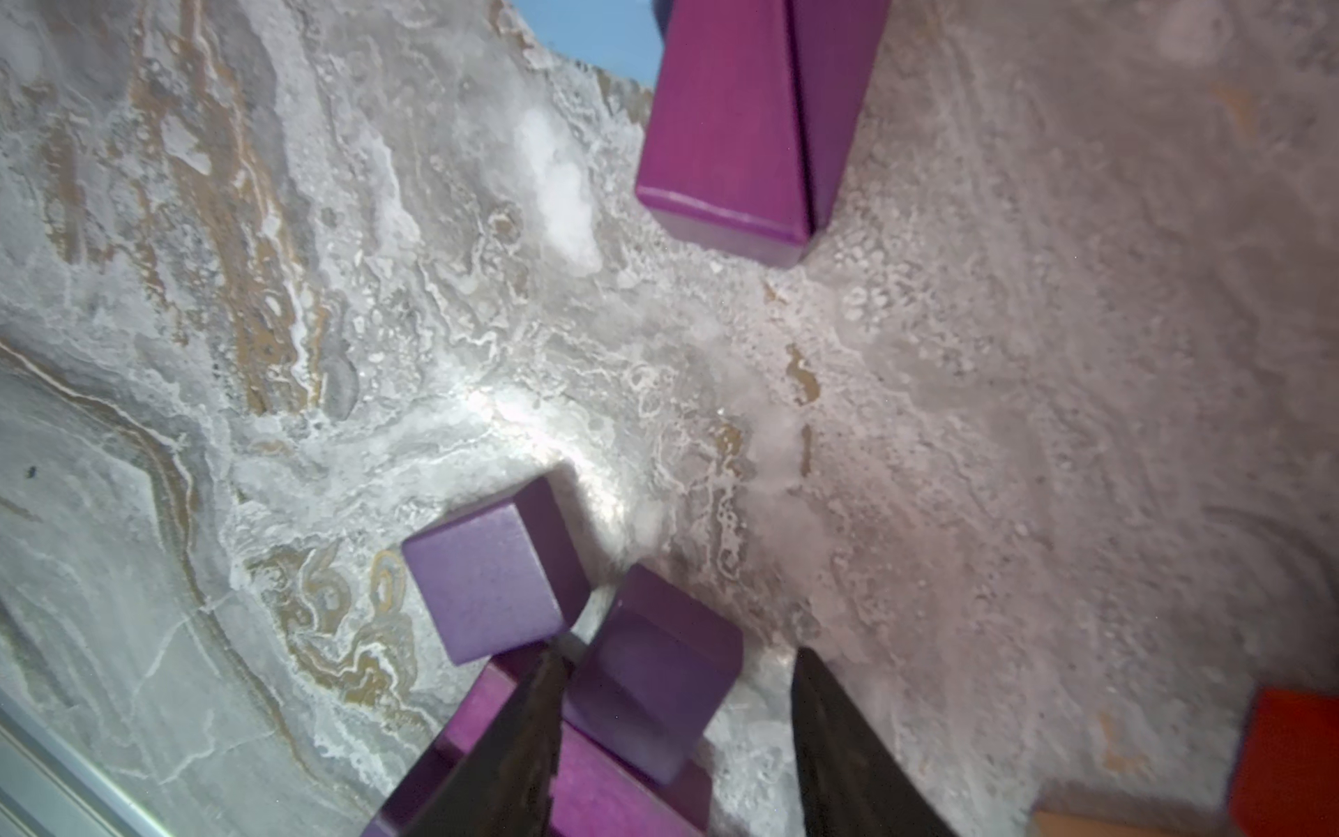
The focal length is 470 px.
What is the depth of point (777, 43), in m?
0.062
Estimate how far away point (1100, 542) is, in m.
0.092
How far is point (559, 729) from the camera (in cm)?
9.2
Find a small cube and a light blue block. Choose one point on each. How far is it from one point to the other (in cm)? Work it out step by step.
Small cube: at (495, 565), depth: about 9.9 cm
Light blue block: at (607, 33), depth: about 7.8 cm
Offset in the image plane: about 9.3 cm
Depth offset = 9.9 - 7.8 = 2.1 cm
Distance = sqrt(offset in the image plane^2 + depth offset^2) = sqrt(9.3^2 + 2.1^2) = 9.5 cm
